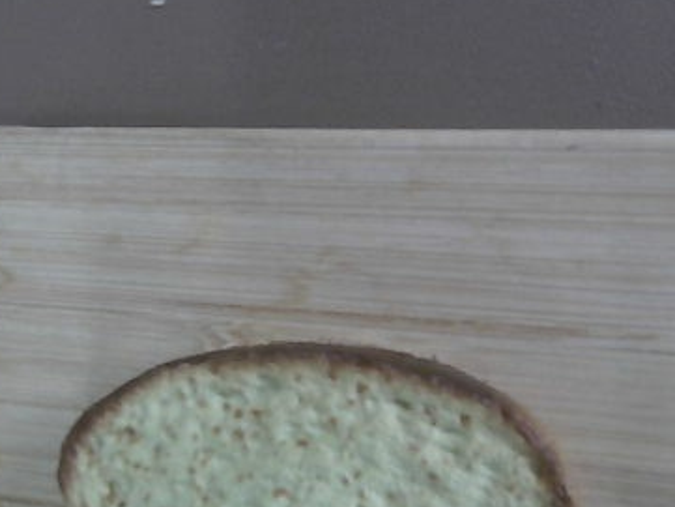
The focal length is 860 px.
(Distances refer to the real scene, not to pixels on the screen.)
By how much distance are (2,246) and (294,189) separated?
7.0cm

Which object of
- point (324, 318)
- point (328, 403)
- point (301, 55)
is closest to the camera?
point (328, 403)

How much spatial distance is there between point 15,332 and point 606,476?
0.130 m

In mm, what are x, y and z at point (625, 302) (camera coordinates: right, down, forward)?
(53, 9, 159)

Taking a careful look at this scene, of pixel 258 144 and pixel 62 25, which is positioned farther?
pixel 62 25

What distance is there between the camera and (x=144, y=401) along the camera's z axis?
16.2cm

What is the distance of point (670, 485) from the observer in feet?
0.509

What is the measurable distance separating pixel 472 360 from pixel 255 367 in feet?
0.136

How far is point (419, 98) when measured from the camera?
0.626 ft

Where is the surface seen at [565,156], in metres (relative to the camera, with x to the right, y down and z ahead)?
(0.043, -0.018, 0.163)

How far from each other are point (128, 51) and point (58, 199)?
4.2 cm

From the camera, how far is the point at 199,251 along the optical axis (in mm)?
183

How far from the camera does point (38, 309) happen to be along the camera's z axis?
0.194 m

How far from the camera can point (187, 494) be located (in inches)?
6.25

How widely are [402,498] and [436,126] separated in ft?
0.270

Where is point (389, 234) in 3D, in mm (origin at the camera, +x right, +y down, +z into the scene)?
(10, -4, 171)

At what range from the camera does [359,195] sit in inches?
6.83

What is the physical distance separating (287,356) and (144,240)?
5.0 centimetres

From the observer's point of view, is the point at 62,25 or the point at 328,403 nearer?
the point at 328,403

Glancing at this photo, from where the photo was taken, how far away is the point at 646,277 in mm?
158

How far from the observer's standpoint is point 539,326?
0.162 meters

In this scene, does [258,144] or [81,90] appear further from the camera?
[81,90]

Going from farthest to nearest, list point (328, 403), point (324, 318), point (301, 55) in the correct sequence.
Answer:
point (301, 55) > point (324, 318) > point (328, 403)
